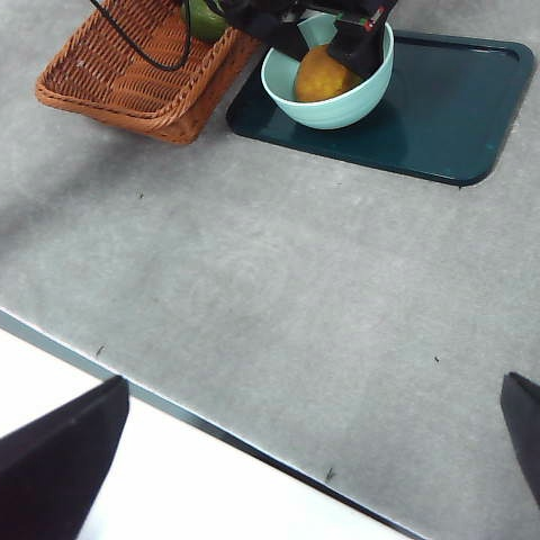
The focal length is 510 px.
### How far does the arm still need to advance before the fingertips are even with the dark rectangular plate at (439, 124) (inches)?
Estimated 14 inches.

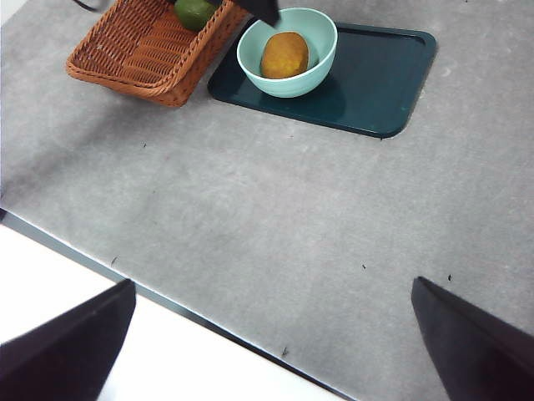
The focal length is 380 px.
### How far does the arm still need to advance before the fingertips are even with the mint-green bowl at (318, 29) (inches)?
Estimated 16 inches.

